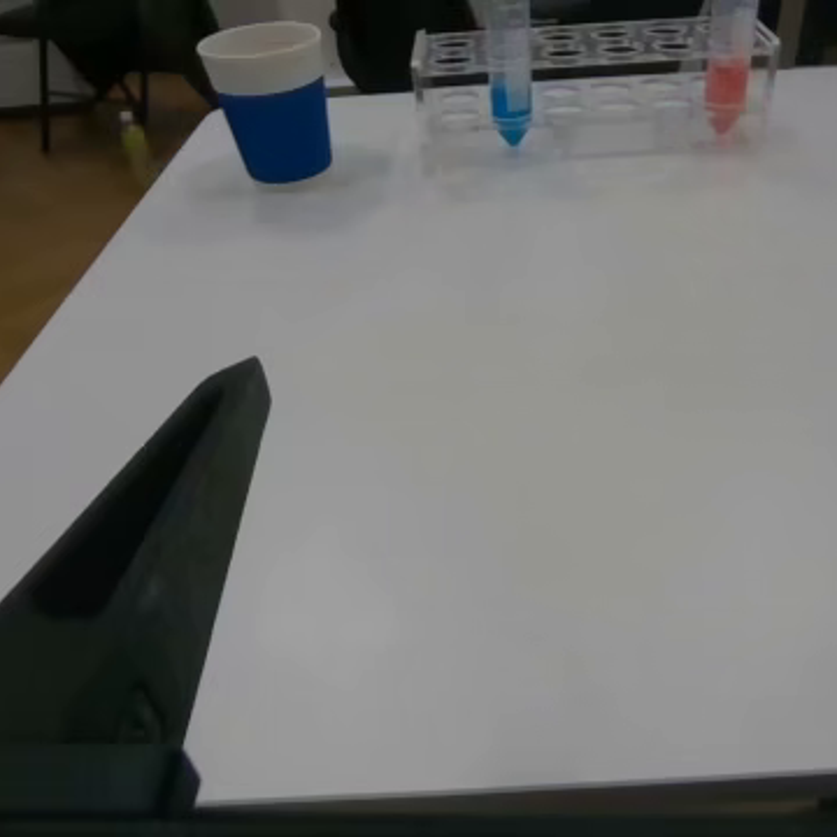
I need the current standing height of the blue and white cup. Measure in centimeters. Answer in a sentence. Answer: As it sits, the blue and white cup is 9.0 centimetres tall.
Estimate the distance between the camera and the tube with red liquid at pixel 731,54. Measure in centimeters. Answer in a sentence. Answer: The camera sees the tube with red liquid at pixel 731,54 at a depth of 48.4 centimetres.
